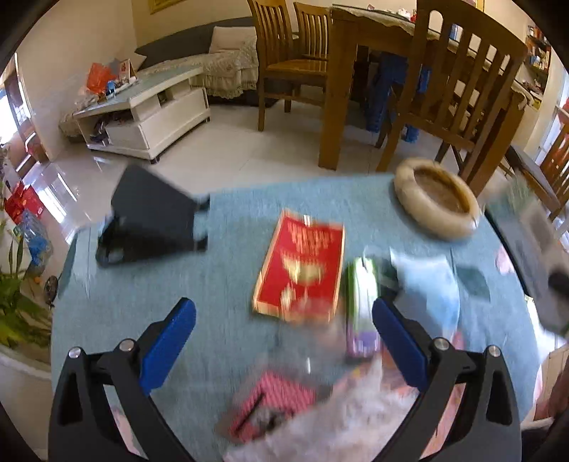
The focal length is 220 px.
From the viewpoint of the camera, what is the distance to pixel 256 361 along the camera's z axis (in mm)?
150

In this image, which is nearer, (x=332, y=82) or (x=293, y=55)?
(x=332, y=82)

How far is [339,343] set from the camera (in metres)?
0.159

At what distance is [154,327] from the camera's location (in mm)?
74

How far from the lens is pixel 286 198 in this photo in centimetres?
24.5

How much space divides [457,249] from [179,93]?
1558 millimetres

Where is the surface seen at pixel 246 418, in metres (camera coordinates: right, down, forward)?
(-0.026, 0.121, 0.106)

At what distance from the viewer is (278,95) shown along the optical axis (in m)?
1.031

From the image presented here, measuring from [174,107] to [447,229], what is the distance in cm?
143.9

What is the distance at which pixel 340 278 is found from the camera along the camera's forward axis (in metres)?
0.192

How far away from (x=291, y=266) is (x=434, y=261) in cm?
14.0

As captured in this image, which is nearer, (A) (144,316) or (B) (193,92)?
(A) (144,316)

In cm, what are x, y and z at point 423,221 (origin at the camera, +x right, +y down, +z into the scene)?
(16.1, -1.7, 21.7)

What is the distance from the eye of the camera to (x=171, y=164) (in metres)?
1.081

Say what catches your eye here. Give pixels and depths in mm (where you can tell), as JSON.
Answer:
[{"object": "pale blue bag", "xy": [426, 280], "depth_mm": 133}, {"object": "red packet", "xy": [302, 269], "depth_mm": 186}, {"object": "pink packet", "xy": [274, 401], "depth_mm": 113}, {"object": "held box", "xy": [526, 231]}, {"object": "black folding stand", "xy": [149, 220], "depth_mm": 161}]

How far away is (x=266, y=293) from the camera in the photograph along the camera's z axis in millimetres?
168

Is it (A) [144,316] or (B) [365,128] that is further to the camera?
(B) [365,128]

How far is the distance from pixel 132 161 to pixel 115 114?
0.406 m
